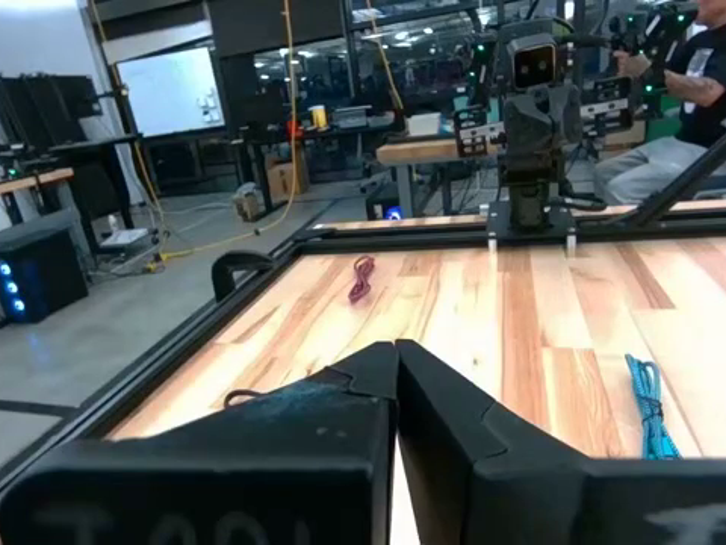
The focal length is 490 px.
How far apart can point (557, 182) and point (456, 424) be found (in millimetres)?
707

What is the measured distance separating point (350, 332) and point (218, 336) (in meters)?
0.16

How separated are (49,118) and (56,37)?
3.656ft

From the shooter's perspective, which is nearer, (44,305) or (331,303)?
(331,303)

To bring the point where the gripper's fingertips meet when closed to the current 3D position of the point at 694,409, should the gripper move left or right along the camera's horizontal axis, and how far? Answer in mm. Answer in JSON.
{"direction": "right", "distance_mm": 234}

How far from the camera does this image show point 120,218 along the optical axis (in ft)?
14.91

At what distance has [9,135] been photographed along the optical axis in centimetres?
354.6

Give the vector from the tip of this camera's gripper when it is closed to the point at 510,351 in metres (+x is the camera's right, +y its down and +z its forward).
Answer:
(0.132, 0.054, 0.354)

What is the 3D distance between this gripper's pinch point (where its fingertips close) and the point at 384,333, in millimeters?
425

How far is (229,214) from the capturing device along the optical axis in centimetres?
505.9

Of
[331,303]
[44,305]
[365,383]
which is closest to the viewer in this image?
[365,383]

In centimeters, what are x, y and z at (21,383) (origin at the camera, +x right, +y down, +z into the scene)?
(-168.0, 54.7, 232.4)

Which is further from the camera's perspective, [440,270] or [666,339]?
[440,270]

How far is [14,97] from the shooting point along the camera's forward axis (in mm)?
3503

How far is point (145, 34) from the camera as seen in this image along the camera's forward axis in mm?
4444

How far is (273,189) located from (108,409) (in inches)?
189.15

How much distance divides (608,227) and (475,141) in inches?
10.76

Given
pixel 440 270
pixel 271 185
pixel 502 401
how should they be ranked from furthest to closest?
pixel 271 185
pixel 440 270
pixel 502 401

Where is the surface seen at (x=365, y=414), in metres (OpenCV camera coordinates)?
(0.000, 0.018, 0.062)

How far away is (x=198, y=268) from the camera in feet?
12.07

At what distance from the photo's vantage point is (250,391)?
1.483 ft

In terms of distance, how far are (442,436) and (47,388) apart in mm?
2699

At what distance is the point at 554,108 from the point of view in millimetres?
527

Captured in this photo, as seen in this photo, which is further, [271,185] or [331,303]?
[271,185]

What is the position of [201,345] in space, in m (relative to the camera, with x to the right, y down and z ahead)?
(-0.186, 0.085, 0.557)

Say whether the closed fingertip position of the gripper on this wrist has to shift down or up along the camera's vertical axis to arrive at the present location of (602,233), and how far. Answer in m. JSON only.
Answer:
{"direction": "up", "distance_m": 0.075}

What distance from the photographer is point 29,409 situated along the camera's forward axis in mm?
2089
